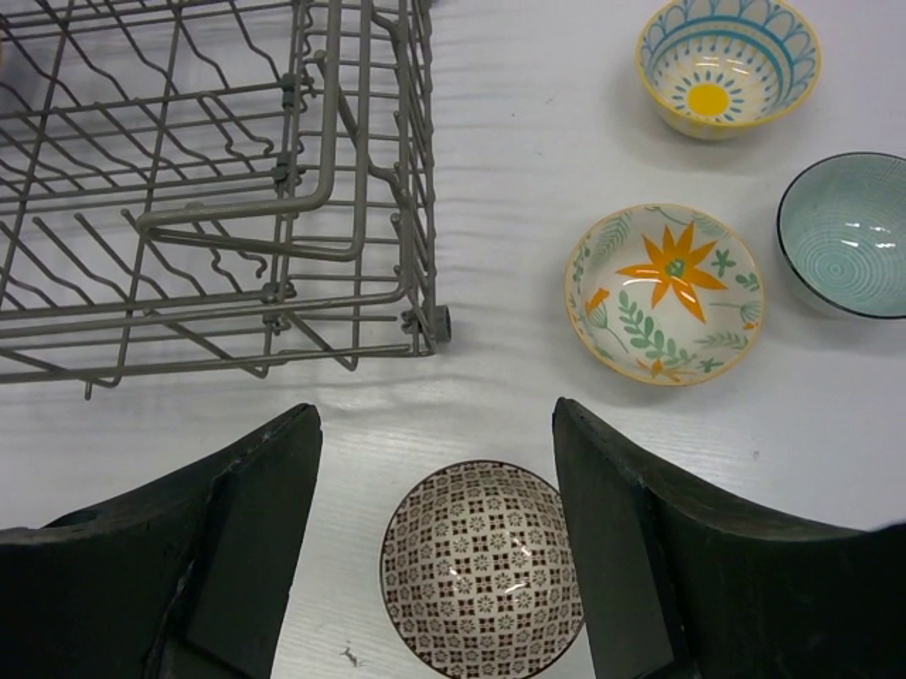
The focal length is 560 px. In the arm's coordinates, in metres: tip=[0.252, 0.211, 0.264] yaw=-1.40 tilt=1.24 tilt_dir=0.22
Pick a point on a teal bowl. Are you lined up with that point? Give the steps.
Teal bowl: pixel (841, 215)
Going straight down, the gripper lands at: (493, 493)
Offset right in the picture ≈ 0.238 m
Offset up in the picture ≈ 0.173 m
Picture right, in the arm's axes = (cos(yaw), sin(yaw)) = (cos(-1.40), sin(-1.40)) = (0.170, -0.985)
Picture up, in the arm's axes = (-sin(yaw), cos(yaw)) = (0.985, 0.170)
Move = offset right · picture right + offset up · picture up = 0.238 · (0.170, -0.985) + 0.173 · (0.985, 0.170) = (0.211, -0.205) m
Goal = tip + move = (0.252, 0.211) + (0.211, -0.205) = (0.463, 0.006) m
Distance to move = √(0.211² + (-0.205)²) = 0.294 m
Lined up (within 0.02 m)? 0.294 ≥ 0.02, so no
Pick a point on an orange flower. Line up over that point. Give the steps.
Orange flower: pixel (674, 260)
Going straight down, the gripper lands at: (493, 493)
Offset right in the picture ≈ 0.129 m
Offset up in the picture ≈ 0.153 m
Picture right, in the arm's axes = (cos(yaw), sin(yaw)) = (cos(-1.40), sin(-1.40)) = (0.170, -0.985)
Picture up, in the arm's axes = (-sin(yaw), cos(yaw)) = (0.985, 0.170)
Move = offset right · picture right + offset up · picture up = 0.129 · (0.170, -0.985) + 0.153 · (0.985, 0.170) = (0.173, -0.101) m
Goal = tip + move = (0.252, 0.211) + (0.173, -0.101) = (0.425, 0.110) m
Distance to move = √(0.173² + (-0.101)²) = 0.200 m
Lined up before the move (within 0.02 m)? 0.200 ≥ 0.02, so no
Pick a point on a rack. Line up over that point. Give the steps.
Rack: pixel (218, 161)
Going straight down, the gripper lands at: (493, 493)
Offset right in the picture ≈ -0.204 m
Offset up in the picture ≈ 0.252 m
Picture right, in the arm's axes = (cos(yaw), sin(yaw)) = (cos(-1.40), sin(-1.40)) = (0.170, -0.985)
Picture up, in the arm's axes = (-sin(yaw), cos(yaw)) = (0.985, 0.170)
Move = offset right · picture right + offset up · picture up = -0.204 · (0.170, -0.985) + 0.252 · (0.985, 0.170) = (0.214, 0.244) m
Goal = tip + move = (0.252, 0.211) + (0.214, 0.244) = (0.466, 0.455) m
Distance to move = √(0.214² + 0.244²) = 0.325 m
Lined up before the move (within 0.02 m)? 0.325 ≥ 0.02, so no
